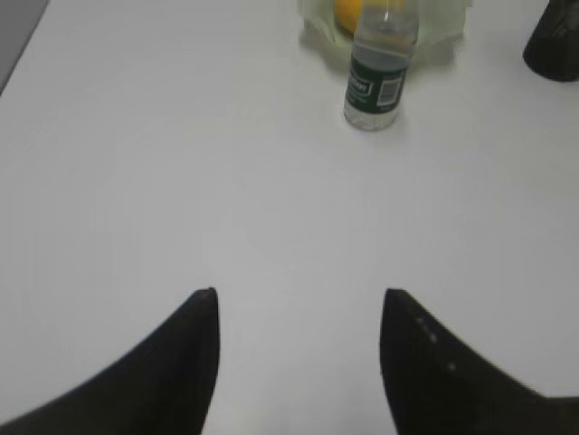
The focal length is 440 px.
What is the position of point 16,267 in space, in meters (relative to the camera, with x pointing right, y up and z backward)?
(-0.228, -0.055, -0.375)

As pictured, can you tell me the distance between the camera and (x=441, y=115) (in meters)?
0.500

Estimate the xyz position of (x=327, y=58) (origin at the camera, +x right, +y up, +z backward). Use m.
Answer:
(0.048, 0.179, -0.556)

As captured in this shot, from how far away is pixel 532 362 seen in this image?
339 millimetres

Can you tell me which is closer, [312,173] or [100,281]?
[100,281]

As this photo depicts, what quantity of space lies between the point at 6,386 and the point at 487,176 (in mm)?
448

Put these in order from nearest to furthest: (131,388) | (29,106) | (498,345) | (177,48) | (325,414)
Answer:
(131,388) < (325,414) < (498,345) < (29,106) < (177,48)

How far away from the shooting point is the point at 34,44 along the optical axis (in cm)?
55.6

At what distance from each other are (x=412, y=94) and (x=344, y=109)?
3.59 inches

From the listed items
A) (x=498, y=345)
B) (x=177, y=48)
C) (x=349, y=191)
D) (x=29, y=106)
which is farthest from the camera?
(x=177, y=48)

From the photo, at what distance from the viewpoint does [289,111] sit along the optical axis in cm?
49.7

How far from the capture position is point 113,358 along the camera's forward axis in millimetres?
333

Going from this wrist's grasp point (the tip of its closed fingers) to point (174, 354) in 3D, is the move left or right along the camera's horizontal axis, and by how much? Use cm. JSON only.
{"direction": "left", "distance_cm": 2.4}

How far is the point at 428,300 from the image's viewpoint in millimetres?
367

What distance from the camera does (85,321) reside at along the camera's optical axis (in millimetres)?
349

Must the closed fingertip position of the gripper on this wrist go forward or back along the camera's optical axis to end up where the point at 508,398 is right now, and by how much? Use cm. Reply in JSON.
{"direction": "back", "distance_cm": 4.9}

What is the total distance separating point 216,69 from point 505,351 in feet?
1.379

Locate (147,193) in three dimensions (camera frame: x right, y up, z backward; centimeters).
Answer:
(-13.5, 0.8, -42.4)

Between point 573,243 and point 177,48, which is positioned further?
point 177,48

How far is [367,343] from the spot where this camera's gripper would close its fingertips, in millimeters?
243

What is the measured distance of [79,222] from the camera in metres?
0.403

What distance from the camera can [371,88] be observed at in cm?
43.6

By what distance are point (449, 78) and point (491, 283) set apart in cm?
27.2

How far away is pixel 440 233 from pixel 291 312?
15.5 centimetres

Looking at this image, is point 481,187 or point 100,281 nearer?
point 100,281

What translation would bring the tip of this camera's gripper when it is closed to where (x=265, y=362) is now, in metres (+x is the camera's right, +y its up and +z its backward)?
(-0.021, -0.084, -0.214)

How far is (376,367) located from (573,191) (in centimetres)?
27.2
